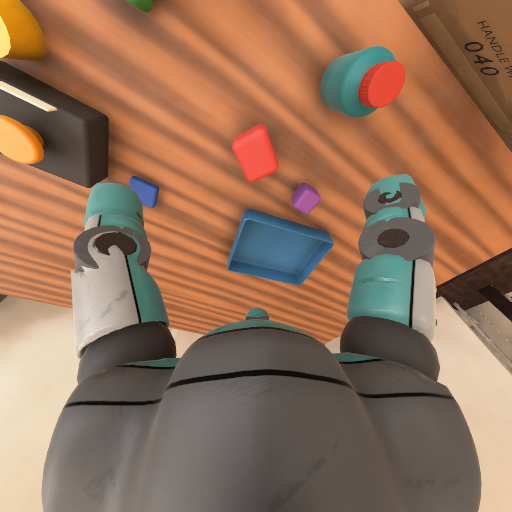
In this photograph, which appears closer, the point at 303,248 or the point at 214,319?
the point at 303,248

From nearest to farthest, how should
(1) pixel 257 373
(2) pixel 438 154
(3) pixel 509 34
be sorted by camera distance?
(1) pixel 257 373
(3) pixel 509 34
(2) pixel 438 154

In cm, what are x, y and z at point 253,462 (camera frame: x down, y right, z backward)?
(2.4, 0.0, -2.2)

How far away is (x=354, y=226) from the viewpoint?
0.452 meters

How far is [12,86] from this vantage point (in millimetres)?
225

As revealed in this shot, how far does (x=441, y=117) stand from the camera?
12.04 inches

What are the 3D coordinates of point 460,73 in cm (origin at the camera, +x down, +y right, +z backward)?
(-31.3, 35.1, -31.7)

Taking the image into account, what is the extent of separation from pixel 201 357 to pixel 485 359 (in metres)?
1.606

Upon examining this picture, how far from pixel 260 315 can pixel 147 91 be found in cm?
36.0

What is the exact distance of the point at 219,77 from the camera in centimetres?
26.8

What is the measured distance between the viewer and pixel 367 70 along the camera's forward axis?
0.623 feet

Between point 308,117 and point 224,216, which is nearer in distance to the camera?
point 308,117

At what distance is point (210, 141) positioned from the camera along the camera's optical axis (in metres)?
0.323

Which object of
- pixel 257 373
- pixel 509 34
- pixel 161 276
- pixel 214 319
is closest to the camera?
pixel 257 373

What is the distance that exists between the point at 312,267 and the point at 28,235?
0.711 metres

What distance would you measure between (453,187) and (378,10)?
0.347 metres

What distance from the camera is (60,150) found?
275 mm

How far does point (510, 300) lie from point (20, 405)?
258.0 centimetres

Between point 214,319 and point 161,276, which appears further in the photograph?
point 214,319

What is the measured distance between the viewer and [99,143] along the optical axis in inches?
11.62

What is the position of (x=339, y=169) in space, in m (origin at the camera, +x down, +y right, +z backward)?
(-0.168, 0.162, -0.359)

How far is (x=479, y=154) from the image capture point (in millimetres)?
346

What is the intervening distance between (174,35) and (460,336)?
170.2 centimetres
